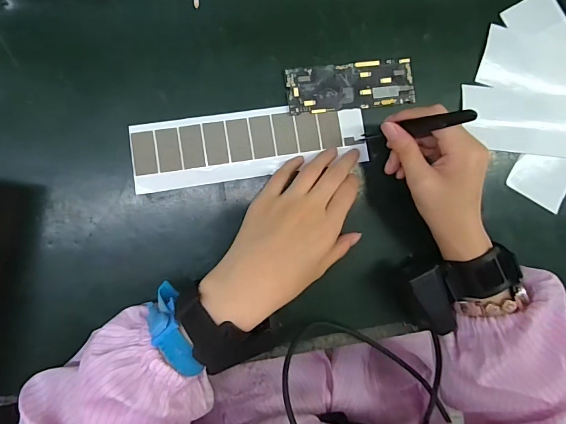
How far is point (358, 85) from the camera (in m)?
0.38
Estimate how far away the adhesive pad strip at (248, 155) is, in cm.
36.8
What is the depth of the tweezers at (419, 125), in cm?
32.8
